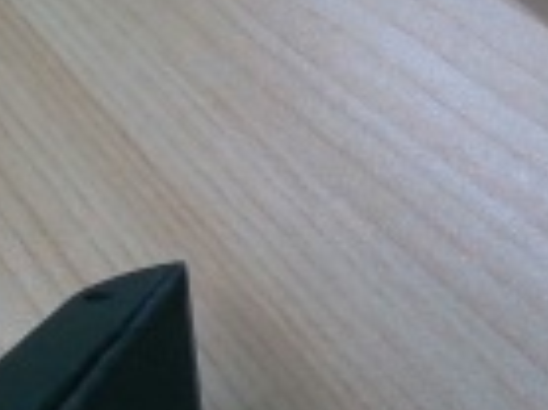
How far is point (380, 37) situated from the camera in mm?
132

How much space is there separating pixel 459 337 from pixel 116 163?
0.182 ft

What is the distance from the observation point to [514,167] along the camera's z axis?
0.379ft

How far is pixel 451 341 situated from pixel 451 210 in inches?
0.74

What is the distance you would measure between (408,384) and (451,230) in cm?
2.2

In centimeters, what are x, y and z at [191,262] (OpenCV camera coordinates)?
(-1.0, 0.8, 11.8)

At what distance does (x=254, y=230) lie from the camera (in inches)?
4.67

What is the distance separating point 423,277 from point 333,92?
34 mm

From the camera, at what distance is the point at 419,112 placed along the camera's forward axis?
0.405 feet

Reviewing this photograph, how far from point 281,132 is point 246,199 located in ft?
0.039

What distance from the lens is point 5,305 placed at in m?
0.121

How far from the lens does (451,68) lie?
12.7 cm

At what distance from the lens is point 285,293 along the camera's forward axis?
11.3cm

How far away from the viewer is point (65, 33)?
14.4cm

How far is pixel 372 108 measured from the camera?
125 millimetres

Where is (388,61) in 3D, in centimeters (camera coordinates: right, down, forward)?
(1.8, -2.2, 12.9)

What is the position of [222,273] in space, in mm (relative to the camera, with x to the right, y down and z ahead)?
(-6, 9, 116)

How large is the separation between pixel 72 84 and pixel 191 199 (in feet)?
0.096
